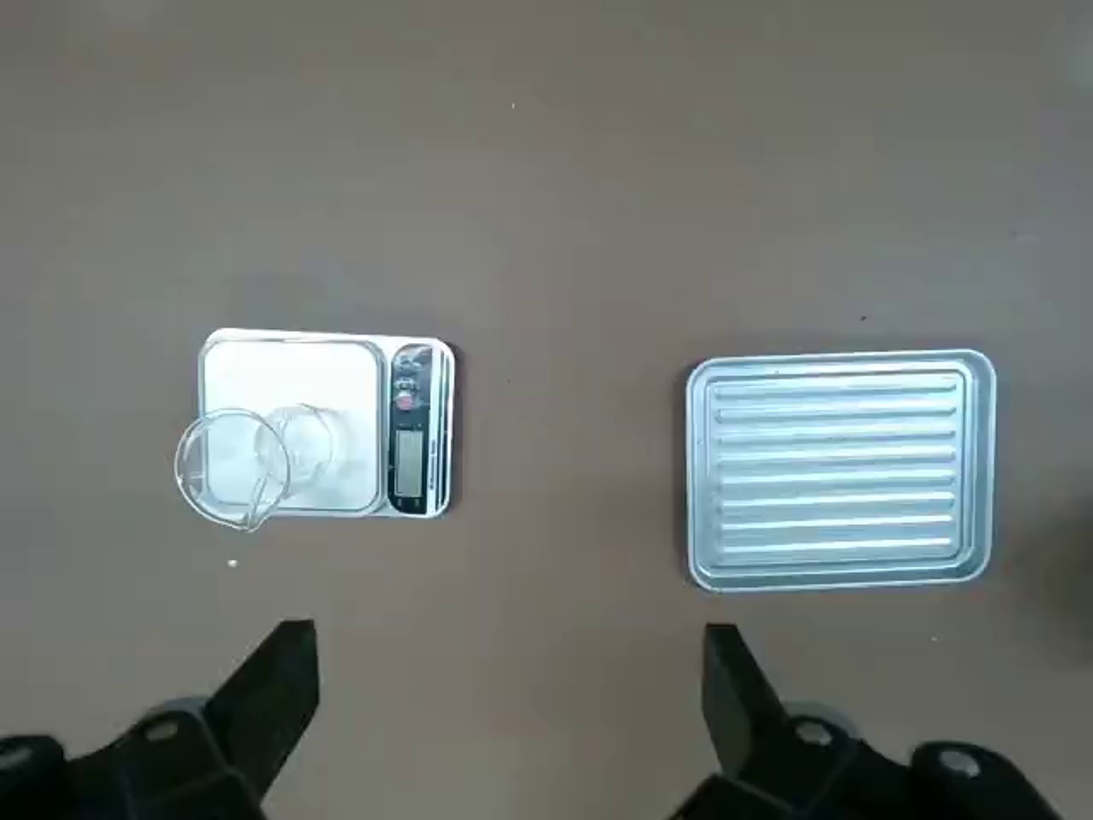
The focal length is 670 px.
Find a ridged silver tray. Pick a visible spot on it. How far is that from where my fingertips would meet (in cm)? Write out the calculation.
Where the fingertips would meet: pixel (514, 634), depth ≈ 15.6 cm
Ridged silver tray: pixel (841, 468), depth ≈ 56.0 cm
Forward = object depth − fingertip depth = 56.0 − 15.6 = 40.4 cm
Right of the fingertips ≈ 25.5 cm
Down from the fingertips ≈ -0.9 cm
Total distance = √(forward² + right² + down²) = √(40.4² + 25.5² + (-0.9)²) = 47.8 cm
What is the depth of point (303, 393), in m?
0.530
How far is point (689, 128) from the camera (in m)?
0.535
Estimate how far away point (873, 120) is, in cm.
53.4
